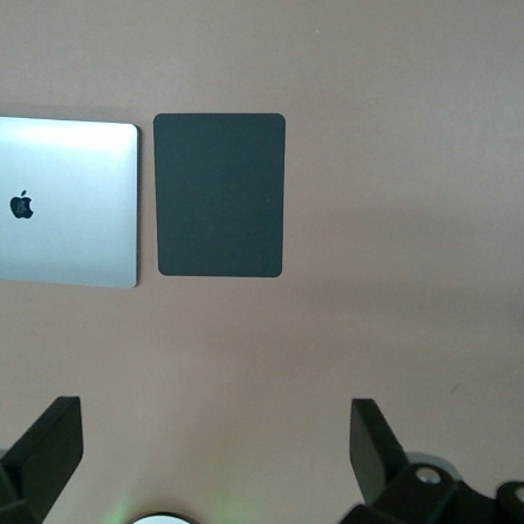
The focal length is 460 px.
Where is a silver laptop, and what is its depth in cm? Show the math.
Location: (30, 200)
Endpoints: (13, 278), (22, 118)
Apparent size = √((22 - 13)² + (278 - 118)²) = 160 px
Physical size ≈ 21.0 cm
Distance = focal length · physical size / apparent size = 460 · 21.0 / 160 = 60.4 cm
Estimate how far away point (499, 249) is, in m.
0.592
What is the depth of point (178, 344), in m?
0.631
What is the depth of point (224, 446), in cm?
66.3
